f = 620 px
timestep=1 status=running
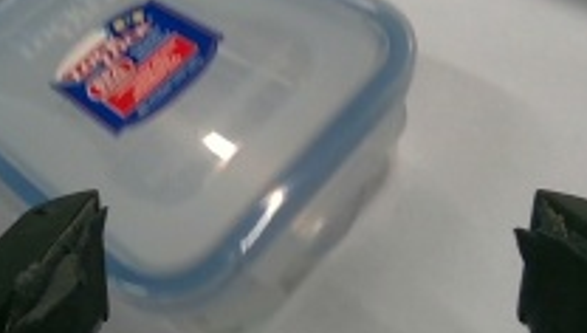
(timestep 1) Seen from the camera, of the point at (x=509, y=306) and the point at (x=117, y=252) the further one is the point at (x=509, y=306).
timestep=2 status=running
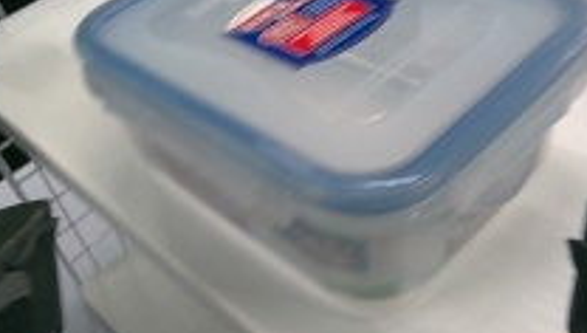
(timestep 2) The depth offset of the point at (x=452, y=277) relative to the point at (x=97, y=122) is -71 mm.
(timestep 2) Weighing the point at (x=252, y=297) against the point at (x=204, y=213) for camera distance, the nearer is the point at (x=252, y=297).
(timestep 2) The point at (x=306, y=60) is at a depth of 161 mm.
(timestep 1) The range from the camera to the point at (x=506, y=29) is 205 mm.
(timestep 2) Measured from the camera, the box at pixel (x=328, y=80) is 153 mm away.
